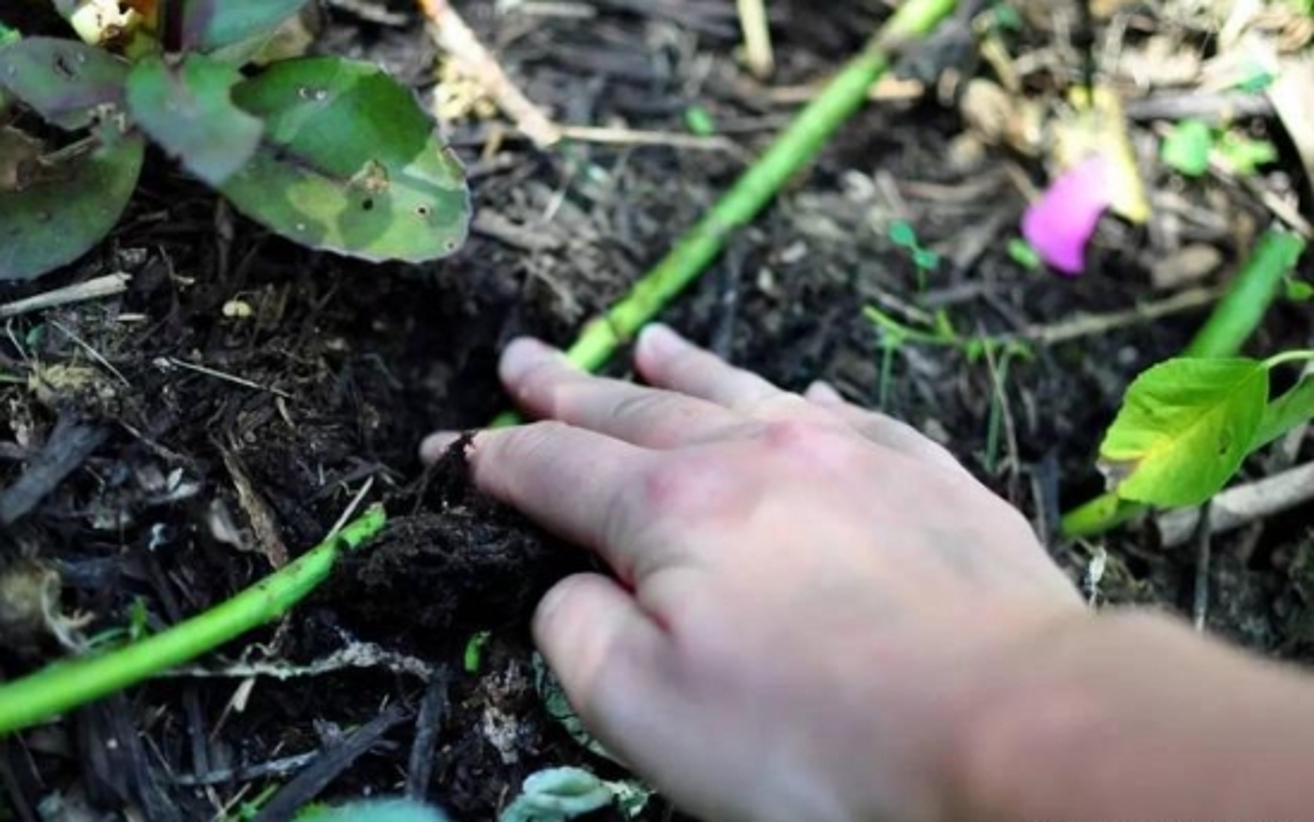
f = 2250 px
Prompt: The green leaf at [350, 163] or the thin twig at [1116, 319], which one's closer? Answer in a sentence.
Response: Between the thin twig at [1116, 319] and the green leaf at [350, 163], the lens is nearest to the green leaf.

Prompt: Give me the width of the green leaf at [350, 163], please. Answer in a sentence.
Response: The real-world width of the green leaf at [350, 163] is close to 2.0 in.

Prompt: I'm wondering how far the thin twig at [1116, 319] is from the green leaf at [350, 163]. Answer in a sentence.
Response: The thin twig at [1116, 319] lies at a distance from the green leaf at [350, 163] of about 10.7 in.

